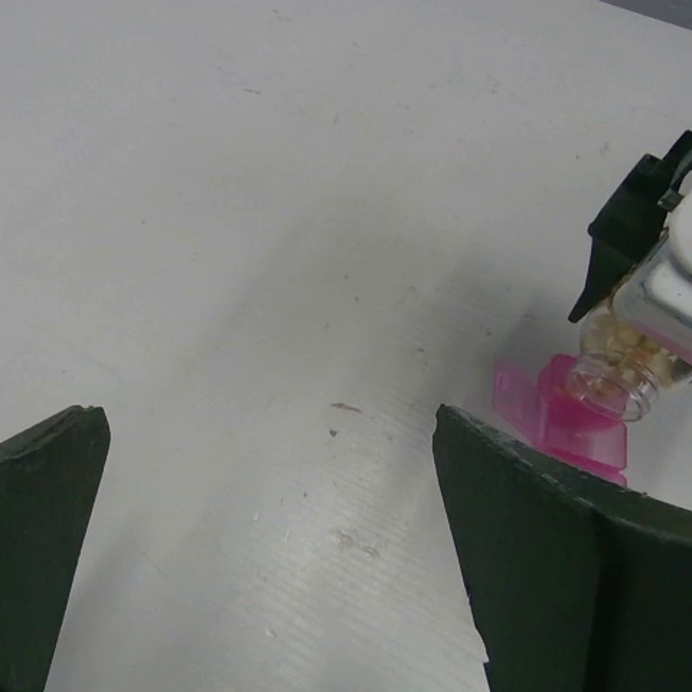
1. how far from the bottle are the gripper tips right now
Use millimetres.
About 183 millimeters from the bottle.
